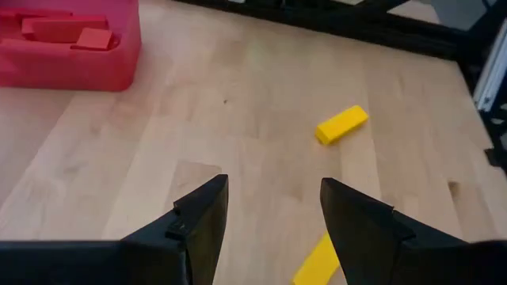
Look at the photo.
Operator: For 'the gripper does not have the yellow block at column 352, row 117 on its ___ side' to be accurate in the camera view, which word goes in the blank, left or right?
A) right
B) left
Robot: B)
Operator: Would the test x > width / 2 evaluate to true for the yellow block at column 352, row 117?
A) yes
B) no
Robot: A)
